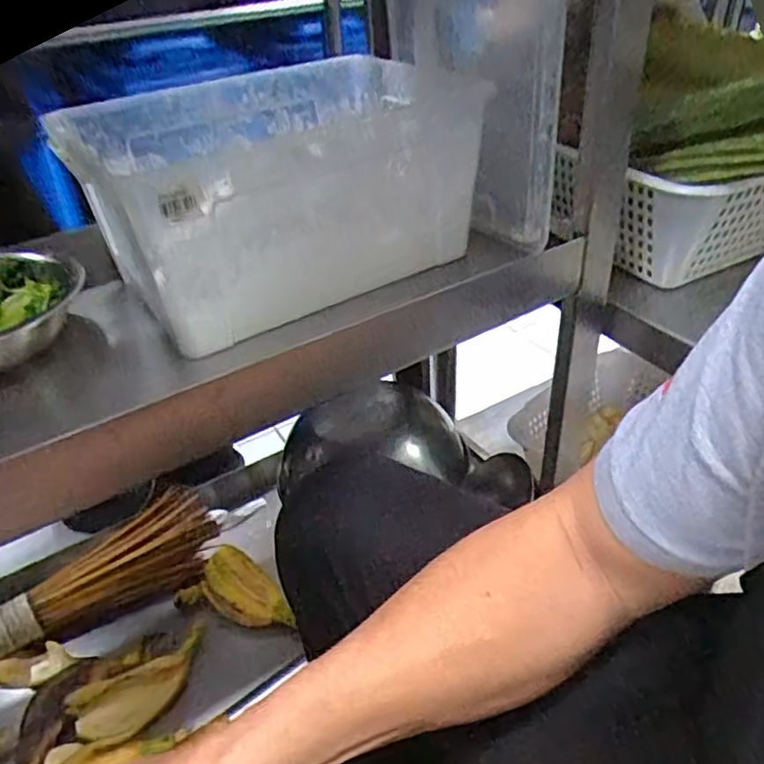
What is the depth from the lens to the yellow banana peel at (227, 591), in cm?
69.8
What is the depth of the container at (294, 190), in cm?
55.1
